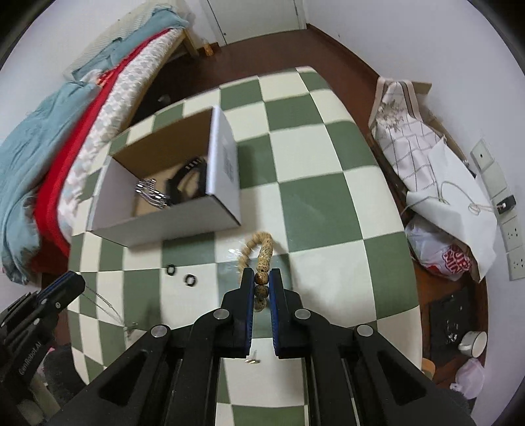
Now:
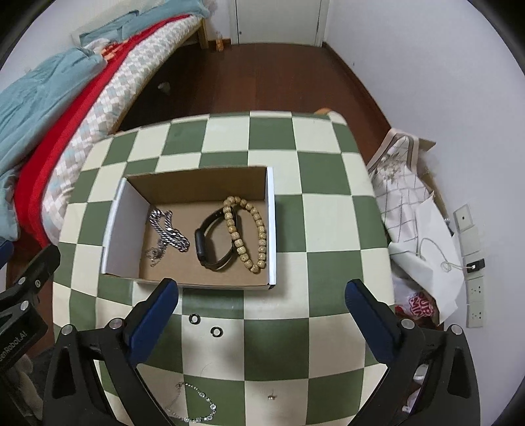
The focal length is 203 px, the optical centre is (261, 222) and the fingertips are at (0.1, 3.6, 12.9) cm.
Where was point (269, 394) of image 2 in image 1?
[251, 357]
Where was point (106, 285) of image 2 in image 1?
[104, 257]
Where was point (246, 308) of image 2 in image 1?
[218, 249]
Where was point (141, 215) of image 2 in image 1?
[129, 187]
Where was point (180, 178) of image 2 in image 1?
[152, 144]
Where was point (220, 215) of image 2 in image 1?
[191, 166]
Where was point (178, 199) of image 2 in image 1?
[159, 168]
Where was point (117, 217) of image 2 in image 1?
[103, 187]
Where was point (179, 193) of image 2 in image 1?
[156, 159]
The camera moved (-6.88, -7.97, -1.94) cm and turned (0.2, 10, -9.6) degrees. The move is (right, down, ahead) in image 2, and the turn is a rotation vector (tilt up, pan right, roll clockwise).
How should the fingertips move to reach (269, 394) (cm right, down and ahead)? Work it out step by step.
Same point in image 1: (251, 357)
Lens distortion: too large to triangulate
Depth: about 17.7 cm
Right of the camera: about 1.0 cm
Down from the camera: about 20.4 cm
Offset = (right, down, depth) - fingertips = (1.0, 20.4, 17.7) - (0.1, 3.6, 12.9) = (0.9, 16.8, 4.8) cm
Between the fingers? no
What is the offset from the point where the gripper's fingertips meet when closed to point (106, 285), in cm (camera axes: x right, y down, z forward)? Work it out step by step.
Same point in image 1: (104, 257)
Lens distortion: too large to triangulate
Depth: about 22.1 cm
Right of the camera: about -22.6 cm
Down from the camera: about 9.2 cm
Offset = (right, down, depth) - fingertips = (-22.6, 9.2, 22.1) - (0.1, 3.6, 12.9) = (-22.7, 5.6, 9.2) cm
Between the fingers? no
